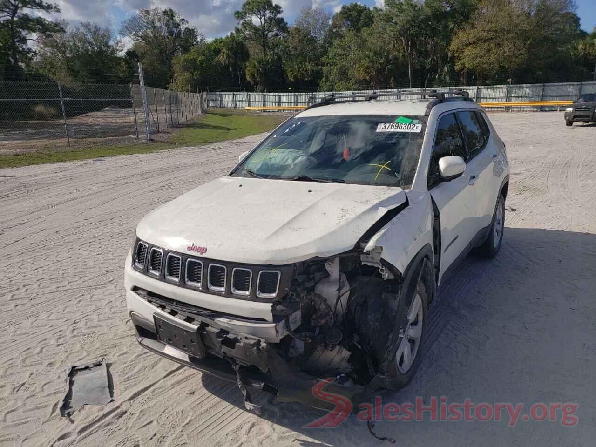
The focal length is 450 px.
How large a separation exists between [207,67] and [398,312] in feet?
208

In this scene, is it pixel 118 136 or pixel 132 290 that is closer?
pixel 132 290

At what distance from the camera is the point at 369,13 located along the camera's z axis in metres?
65.6

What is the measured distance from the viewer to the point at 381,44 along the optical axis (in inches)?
1944

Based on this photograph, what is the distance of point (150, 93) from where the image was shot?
72.5 ft

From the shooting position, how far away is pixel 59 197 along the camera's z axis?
906 centimetres

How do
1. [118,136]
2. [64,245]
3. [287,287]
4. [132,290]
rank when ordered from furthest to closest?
1. [118,136]
2. [64,245]
3. [132,290]
4. [287,287]

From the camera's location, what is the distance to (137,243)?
3.12 metres

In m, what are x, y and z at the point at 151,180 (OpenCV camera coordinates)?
(-3.48, -1.01, 10.70)

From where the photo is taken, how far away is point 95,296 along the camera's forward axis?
468 centimetres

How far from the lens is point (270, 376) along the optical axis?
2646 millimetres

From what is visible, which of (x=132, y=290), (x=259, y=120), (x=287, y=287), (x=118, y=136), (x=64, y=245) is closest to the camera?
(x=287, y=287)

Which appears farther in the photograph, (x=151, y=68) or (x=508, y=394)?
(x=151, y=68)

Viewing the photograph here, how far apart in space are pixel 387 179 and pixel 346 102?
5.18ft

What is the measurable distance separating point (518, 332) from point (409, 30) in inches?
1948

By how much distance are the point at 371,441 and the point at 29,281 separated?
418 centimetres

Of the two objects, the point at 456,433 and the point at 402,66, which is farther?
the point at 402,66

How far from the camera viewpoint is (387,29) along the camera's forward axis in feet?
159

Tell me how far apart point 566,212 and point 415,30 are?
45.1 meters

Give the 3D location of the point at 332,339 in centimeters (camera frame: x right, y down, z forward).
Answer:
(20, 68, 266)

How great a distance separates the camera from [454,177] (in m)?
3.69

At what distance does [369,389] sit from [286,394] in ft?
1.63

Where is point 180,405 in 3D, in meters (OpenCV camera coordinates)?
(-0.81, 1.26, 3.12)
